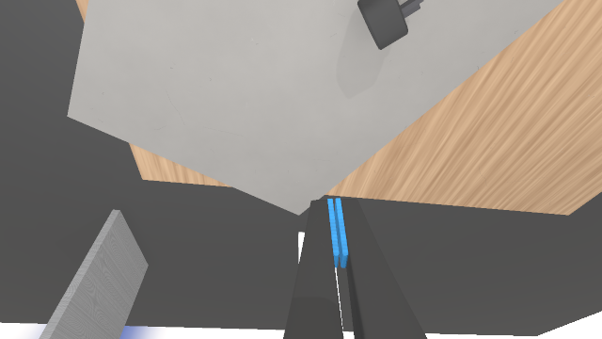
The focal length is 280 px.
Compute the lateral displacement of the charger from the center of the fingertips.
Right 0.054 m.
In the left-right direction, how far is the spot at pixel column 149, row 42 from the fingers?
Left 0.151 m.
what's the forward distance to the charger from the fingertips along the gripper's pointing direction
0.161 m.
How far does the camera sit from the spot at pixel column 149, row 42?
0.256 m.
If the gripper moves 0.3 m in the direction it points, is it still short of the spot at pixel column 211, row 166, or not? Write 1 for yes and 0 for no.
0
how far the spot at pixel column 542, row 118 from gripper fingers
0.356 m.
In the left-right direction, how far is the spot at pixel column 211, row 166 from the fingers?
Left 0.130 m.
